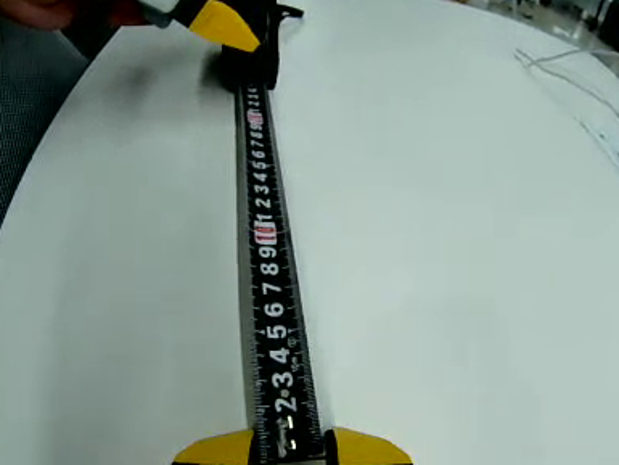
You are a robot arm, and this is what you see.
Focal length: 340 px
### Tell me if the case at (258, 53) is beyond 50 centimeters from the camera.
No

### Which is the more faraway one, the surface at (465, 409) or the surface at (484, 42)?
The surface at (484, 42)

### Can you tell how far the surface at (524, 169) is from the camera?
21.9 centimeters

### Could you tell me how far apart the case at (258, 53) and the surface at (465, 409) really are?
25.9 centimeters

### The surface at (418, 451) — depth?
11.7 centimeters

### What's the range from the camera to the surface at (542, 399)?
12.8 centimeters

